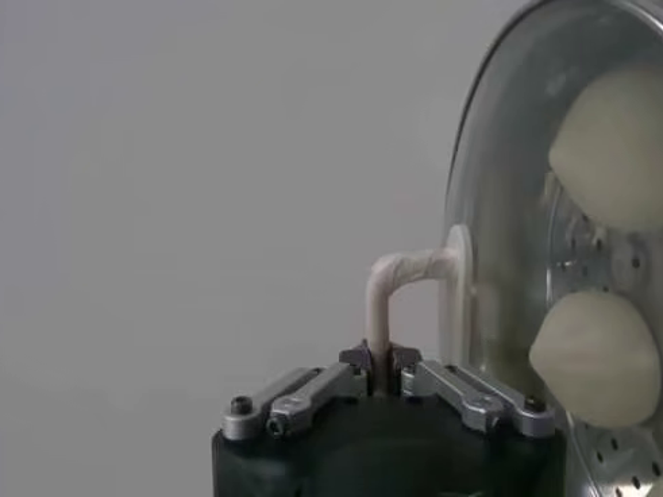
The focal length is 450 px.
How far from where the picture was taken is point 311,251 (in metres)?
0.56

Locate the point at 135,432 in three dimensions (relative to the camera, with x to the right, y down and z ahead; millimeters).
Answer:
(-223, 210, 513)

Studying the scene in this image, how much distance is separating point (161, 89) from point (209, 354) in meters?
0.34

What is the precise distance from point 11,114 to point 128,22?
18.8 centimetres

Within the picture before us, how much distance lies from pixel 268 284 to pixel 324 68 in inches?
11.63

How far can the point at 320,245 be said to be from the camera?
1.832 feet

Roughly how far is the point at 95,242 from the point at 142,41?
27.5cm

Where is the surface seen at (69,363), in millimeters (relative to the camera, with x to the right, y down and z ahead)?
(-299, 132, 518)

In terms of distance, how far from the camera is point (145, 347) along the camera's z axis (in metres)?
0.53

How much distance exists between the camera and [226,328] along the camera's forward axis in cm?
53.6

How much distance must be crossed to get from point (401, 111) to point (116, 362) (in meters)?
0.47

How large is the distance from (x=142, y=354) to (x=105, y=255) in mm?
124

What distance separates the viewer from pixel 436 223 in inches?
22.30

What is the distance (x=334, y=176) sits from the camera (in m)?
0.57

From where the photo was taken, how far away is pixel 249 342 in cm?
53.6

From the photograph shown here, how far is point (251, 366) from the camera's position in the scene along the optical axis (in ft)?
1.74

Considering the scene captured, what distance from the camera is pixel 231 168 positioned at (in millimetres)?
571

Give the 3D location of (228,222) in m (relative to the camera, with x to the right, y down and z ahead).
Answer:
(-0.127, -0.033, 0.558)
